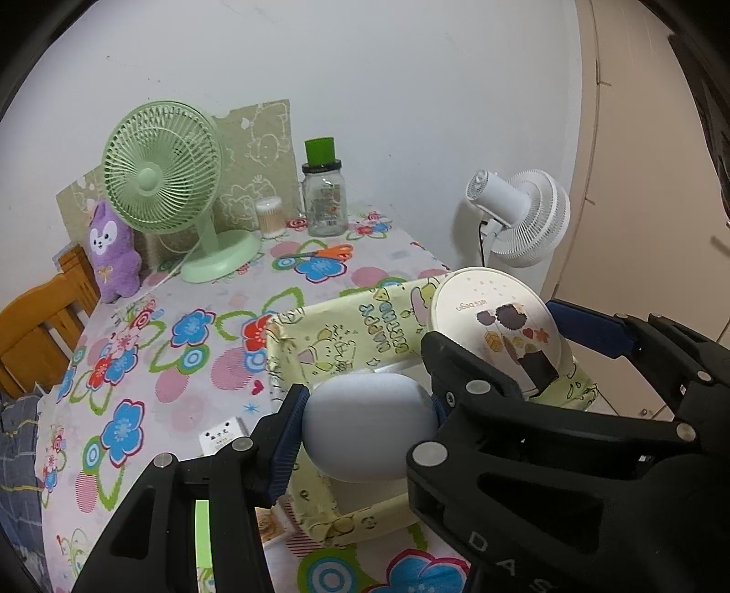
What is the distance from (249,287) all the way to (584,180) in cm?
119.1

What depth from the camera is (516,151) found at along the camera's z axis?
70.2 cm

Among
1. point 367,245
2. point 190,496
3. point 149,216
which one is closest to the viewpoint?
point 190,496

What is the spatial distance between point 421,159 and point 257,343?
60.4cm

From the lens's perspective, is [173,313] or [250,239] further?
[250,239]

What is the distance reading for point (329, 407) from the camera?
0.099 m

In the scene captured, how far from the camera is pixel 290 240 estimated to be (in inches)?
20.48

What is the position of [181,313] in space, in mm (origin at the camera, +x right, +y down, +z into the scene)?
(-293, -8, 372)

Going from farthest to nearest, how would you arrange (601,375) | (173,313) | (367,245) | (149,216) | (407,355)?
1. (601,375)
2. (367,245)
3. (173,313)
4. (149,216)
5. (407,355)

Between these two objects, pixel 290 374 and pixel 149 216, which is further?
pixel 149 216

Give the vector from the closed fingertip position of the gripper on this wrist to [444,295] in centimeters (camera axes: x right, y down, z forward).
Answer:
(3.7, -4.6, 0.0)

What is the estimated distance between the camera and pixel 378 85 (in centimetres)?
47.2

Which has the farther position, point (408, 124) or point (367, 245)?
point (408, 124)

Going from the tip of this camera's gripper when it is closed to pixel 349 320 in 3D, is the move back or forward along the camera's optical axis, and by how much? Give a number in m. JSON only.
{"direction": "forward", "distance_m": 0.090}

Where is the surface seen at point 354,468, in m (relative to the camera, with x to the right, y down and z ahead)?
(-0.005, 0.053, 0.089)

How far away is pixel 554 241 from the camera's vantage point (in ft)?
1.797

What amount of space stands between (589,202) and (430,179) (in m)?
0.706

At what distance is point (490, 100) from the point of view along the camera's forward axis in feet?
1.841

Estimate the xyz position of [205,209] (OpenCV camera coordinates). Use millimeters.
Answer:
(-246, -166, 352)

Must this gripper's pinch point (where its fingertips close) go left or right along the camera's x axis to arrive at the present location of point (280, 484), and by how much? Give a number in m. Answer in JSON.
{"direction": "left", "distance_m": 0.025}

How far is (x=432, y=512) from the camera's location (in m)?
0.054

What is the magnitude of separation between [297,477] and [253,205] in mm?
587

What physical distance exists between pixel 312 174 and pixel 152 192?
0.892ft

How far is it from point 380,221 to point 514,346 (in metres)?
0.499

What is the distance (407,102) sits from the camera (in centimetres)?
51.9

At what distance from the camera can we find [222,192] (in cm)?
50.3

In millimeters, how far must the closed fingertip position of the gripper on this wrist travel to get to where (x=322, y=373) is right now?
122
